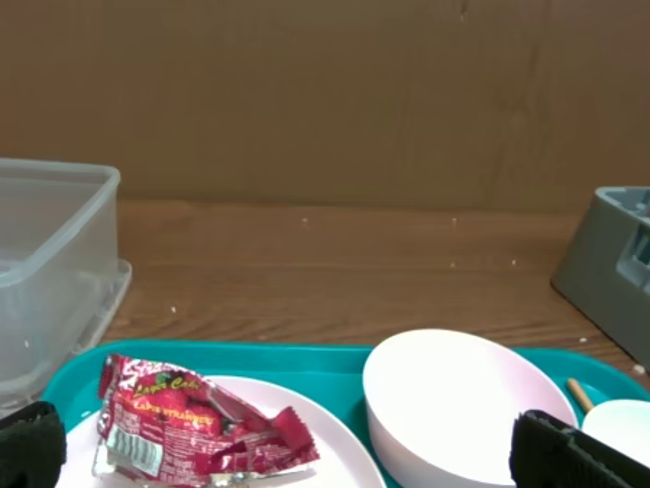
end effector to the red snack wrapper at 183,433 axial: 12.5 centimetres
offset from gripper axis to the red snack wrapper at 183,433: left 6.0 centimetres and down 13.2 centimetres
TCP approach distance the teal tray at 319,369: 20.6 centimetres
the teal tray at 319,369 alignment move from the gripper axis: right 2.2 centimetres and down 15.1 centimetres
